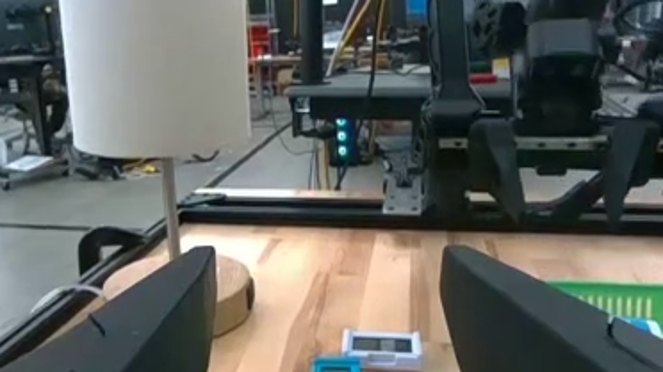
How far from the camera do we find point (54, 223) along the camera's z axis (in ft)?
10.574

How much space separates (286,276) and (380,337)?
0.174 meters

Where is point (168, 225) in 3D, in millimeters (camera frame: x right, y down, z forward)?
(-152, 36, 526)

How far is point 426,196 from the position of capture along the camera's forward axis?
784 millimetres

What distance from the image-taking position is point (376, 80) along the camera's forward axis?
1151 mm

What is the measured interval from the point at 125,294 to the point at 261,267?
57.3 cm

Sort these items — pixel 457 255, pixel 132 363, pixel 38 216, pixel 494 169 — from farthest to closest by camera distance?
pixel 38 216
pixel 494 169
pixel 457 255
pixel 132 363

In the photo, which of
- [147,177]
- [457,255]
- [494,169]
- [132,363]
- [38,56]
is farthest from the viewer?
[147,177]

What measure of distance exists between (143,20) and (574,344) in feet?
1.345

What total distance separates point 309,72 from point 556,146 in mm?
774

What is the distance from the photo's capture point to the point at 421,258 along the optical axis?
66.8 centimetres

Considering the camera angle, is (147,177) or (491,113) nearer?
(491,113)

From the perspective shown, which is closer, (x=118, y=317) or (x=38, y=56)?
(x=118, y=317)

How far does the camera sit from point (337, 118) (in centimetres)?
111.9

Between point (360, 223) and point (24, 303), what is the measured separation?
206.5 centimetres

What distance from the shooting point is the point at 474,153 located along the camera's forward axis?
0.443 metres

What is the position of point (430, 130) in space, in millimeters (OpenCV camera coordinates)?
(75, -43, 454)

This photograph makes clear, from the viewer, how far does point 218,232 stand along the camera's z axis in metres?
0.767

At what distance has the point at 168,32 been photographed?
423mm

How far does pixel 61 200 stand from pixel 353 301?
3548mm

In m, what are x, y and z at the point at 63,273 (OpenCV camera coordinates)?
(-1.249, 0.407, 2.593)

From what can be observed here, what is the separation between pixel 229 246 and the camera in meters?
0.715
